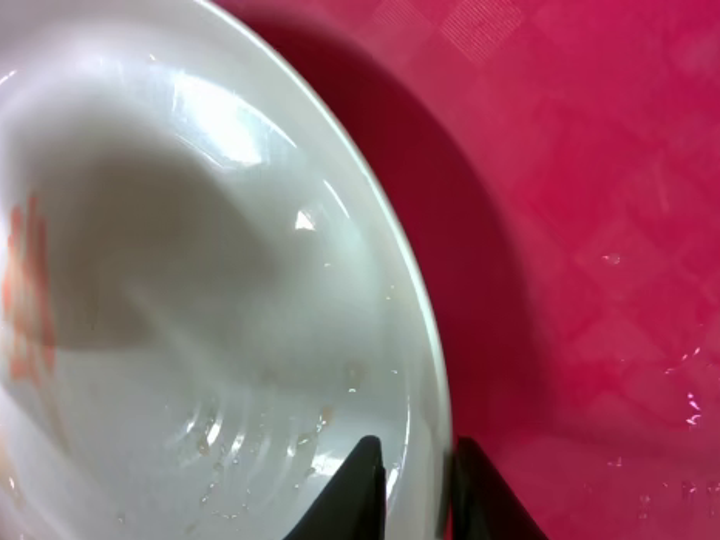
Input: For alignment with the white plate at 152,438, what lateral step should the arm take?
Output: 71 millimetres left, approximately.
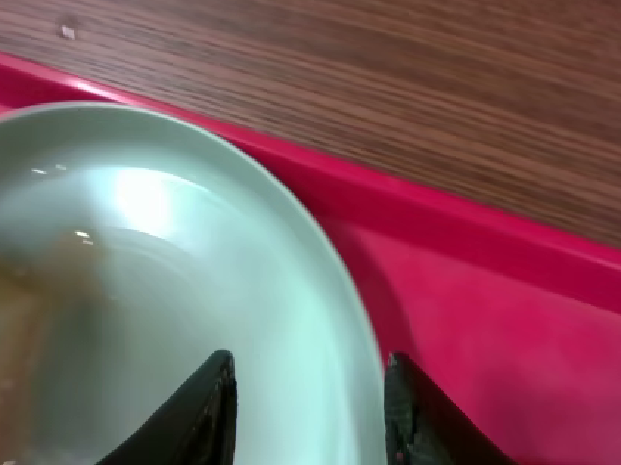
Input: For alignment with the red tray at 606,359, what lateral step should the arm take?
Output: 83 millimetres right, approximately.
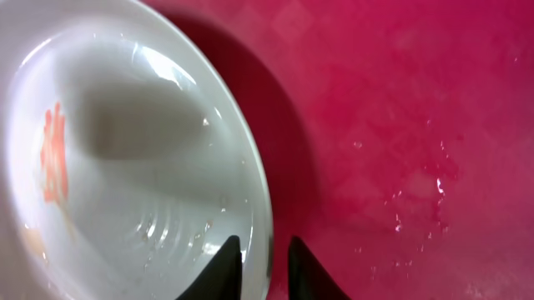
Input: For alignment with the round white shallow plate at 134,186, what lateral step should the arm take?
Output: 61 millimetres left, approximately.
